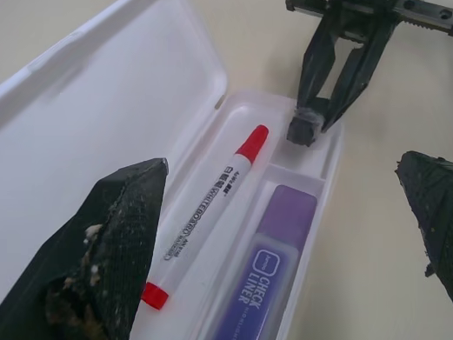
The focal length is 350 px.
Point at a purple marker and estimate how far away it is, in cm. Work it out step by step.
Location: (252, 310)
Edges: (242, 262), (291, 283)
Span in pixels = sqrt((291 - 242)^2 + (283 - 262)^2) = 53 px
Physical span: about 2.7 cm
Depth = focal length * physical span / span in pixels = 350 * 2.7 / 53 = 17.8 cm
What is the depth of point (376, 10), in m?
0.194
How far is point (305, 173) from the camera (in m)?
0.227
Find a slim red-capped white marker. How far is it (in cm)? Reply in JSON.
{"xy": [173, 266], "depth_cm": 18.5}
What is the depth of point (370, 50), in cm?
19.5
